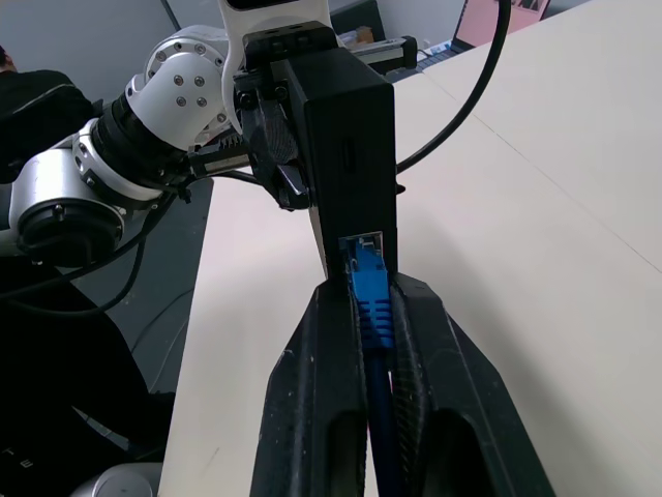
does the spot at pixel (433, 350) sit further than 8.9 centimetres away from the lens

no

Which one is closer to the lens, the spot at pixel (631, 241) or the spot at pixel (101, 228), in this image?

spot at pixel (101, 228)

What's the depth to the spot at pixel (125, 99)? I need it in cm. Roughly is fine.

24

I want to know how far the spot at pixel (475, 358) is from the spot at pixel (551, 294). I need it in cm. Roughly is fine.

27

